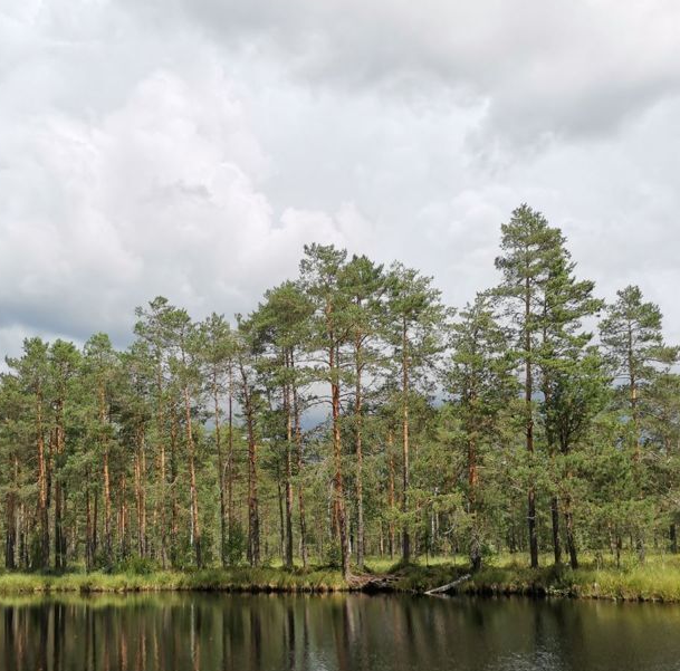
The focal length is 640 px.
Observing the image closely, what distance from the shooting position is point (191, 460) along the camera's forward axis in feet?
166

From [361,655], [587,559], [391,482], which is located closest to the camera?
[361,655]

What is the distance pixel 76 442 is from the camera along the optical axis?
2192 inches

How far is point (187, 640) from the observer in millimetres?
28654

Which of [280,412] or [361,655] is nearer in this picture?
[361,655]

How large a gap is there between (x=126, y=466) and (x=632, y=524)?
1777 inches

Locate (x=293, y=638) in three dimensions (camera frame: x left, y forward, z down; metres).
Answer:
(2.08, 28.52, 13.38)

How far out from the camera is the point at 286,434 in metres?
50.7

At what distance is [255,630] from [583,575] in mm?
18185

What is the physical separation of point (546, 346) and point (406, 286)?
12.6m

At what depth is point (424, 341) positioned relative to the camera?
46.1m

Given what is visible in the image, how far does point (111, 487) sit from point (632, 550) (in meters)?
47.1

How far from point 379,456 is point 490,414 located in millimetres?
7716

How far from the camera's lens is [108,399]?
178 ft

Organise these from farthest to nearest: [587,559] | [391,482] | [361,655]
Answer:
[391,482], [587,559], [361,655]

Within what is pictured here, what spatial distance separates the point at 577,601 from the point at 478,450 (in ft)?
32.3

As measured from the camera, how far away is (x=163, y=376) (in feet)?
171

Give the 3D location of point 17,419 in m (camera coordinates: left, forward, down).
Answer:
(28.99, 57.00, 7.53)

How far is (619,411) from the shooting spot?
37.9m

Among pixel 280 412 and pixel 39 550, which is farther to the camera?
pixel 39 550

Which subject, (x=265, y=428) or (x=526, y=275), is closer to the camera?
(x=526, y=275)

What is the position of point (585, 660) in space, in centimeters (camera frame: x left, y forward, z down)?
(-822, 2175, 1088)

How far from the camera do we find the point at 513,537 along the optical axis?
79846 millimetres
